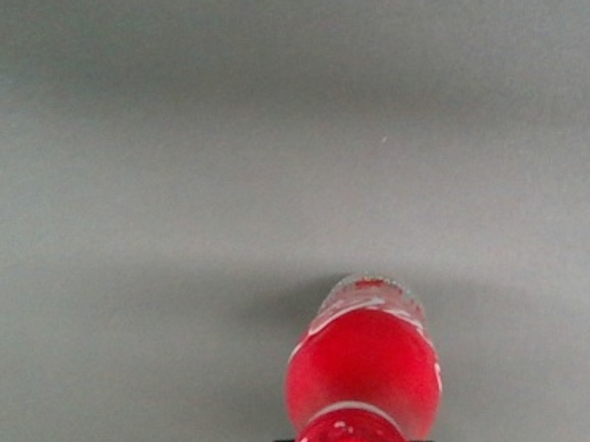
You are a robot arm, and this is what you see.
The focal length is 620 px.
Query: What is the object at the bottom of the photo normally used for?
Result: It is a bottle, normally used for holding a drink.
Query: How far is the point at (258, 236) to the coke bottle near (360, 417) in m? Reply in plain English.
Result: roughly 0.235 metres
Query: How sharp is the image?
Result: The image is rather soft and grainy, with little fine detail.
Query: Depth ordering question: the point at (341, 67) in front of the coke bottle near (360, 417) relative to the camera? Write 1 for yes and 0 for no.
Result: 0
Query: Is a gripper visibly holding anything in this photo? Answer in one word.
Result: No
